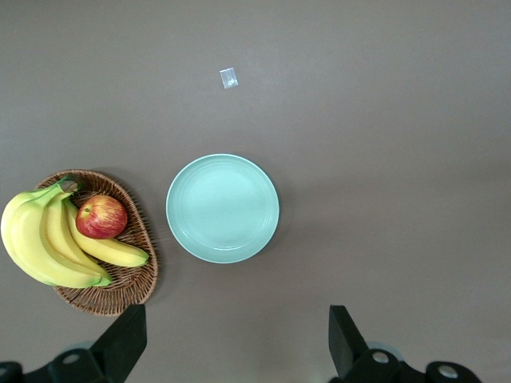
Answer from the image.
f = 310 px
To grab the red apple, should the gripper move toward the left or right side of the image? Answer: left
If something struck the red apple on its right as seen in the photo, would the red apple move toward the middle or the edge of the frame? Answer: the edge
